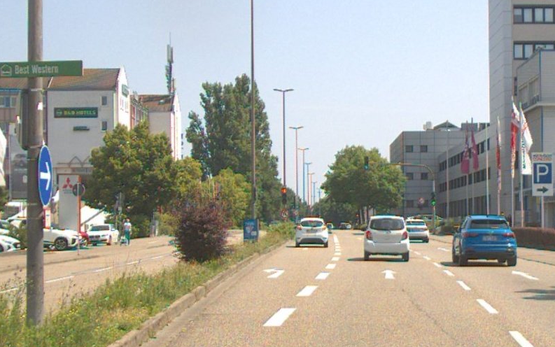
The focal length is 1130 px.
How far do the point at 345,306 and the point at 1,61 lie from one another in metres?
10.2

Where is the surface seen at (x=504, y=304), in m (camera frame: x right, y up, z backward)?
(4.24, -2.34, -20.75)

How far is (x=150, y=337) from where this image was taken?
46.8ft

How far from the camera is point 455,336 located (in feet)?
49.6

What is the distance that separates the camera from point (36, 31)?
11754 mm

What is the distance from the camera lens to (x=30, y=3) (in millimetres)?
11720

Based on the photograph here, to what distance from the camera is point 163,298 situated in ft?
58.8

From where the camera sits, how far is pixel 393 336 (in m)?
15.2

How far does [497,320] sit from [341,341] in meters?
3.83

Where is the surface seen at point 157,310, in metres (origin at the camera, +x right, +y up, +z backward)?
(-1.72, -1.89, -16.47)

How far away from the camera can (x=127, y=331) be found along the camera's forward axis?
13.9 metres

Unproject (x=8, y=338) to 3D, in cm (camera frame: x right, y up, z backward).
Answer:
(-244, -144, -1055)

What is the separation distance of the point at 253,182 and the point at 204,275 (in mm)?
20736

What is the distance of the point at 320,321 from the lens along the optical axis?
57.1 ft

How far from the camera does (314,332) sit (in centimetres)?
1573

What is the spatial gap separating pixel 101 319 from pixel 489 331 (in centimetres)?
557
